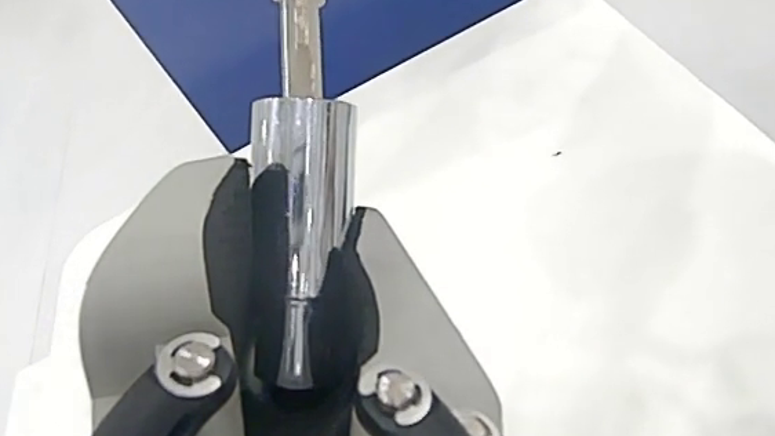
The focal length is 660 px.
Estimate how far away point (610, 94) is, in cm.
50.8
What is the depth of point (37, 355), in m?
1.646
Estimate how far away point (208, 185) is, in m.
0.114
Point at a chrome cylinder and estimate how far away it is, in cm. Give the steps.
Location: (298, 134)
Edge pixels: (302, 97), (302, 388)
Size in pixels = 388 - 97 = 291 px
Actual size ≈ 5.1 cm
Distance from the camera = focal length · actual size / size in pixels = 660 · 5.1 / 291 = 11.6 cm
